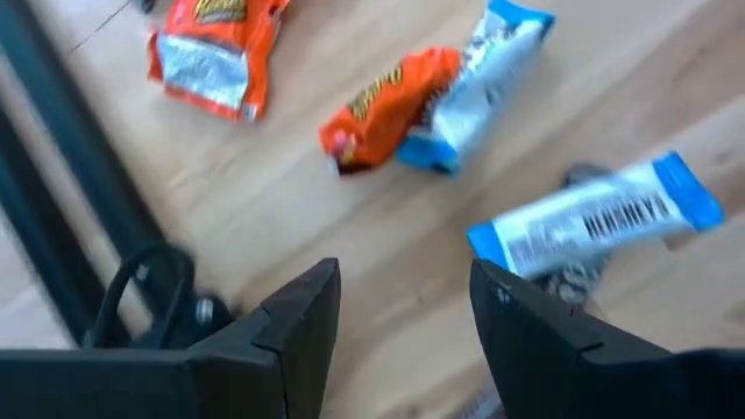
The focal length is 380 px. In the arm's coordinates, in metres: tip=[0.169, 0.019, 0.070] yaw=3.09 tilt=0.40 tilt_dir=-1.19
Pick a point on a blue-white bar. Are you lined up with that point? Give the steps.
Blue-white bar: at (477, 93)
Spot straight below the gripper: (425, 251)
Gap right in the picture ≈ 0.026 m
Gap up in the picture ≈ 0.073 m
Picture right, in the arm's axes = (cos(yaw), sin(yaw)) = (cos(3.09), sin(3.09)) = (-0.999, 0.052)
Picture up, in the arm's axes = (-sin(yaw), cos(yaw)) = (-0.052, -0.999)
Move = gap right * picture right + gap up * picture up = 0.026 * (-0.999, 0.052) + 0.073 * (-0.052, -0.999) = (-0.030, -0.072) m
New position = tip + move = (0.169, 0.019) + (-0.030, -0.072) = (0.139, -0.053) m
Length of the move = sqrt((-0.030)^2 + (-0.072)^2) = 0.078 m
Lined up (within 0.02 m)? 0.078 >= 0.02, so no
